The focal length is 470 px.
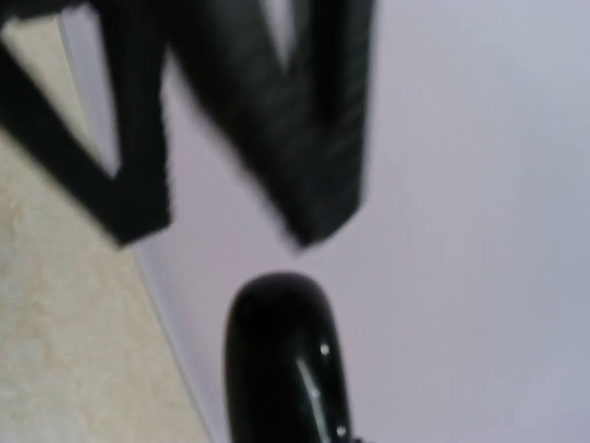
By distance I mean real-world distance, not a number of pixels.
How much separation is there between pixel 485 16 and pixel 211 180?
0.442 metres

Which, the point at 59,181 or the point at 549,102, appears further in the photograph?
the point at 549,102

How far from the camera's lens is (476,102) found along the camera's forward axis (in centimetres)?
59.4

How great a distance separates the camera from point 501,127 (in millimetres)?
590

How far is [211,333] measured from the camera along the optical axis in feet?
2.150

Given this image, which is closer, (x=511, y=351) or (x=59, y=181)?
(x=59, y=181)

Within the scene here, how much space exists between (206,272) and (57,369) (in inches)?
11.07

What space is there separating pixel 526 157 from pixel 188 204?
0.469m

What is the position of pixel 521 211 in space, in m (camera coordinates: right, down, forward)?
(0.309, -0.013, 0.591)

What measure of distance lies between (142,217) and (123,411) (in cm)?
43.3

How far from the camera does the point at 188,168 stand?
25.66 inches

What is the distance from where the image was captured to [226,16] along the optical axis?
47mm

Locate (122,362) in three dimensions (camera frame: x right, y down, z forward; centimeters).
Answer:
(-19.0, 15.9, 50.3)

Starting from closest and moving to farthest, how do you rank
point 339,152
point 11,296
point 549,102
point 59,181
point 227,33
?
point 227,33 < point 339,152 < point 59,181 < point 11,296 < point 549,102

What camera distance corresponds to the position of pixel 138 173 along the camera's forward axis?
0.362 feet

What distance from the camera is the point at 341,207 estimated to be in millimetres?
70

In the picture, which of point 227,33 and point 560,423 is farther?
point 560,423

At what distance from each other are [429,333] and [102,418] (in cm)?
42.1

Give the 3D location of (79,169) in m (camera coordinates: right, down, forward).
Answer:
(-0.047, -0.012, 0.099)

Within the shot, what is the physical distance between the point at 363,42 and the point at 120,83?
0.214 ft

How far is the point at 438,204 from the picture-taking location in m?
0.608

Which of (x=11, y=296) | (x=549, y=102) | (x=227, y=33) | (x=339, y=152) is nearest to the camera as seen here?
(x=227, y=33)

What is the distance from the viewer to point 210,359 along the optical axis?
0.656 m
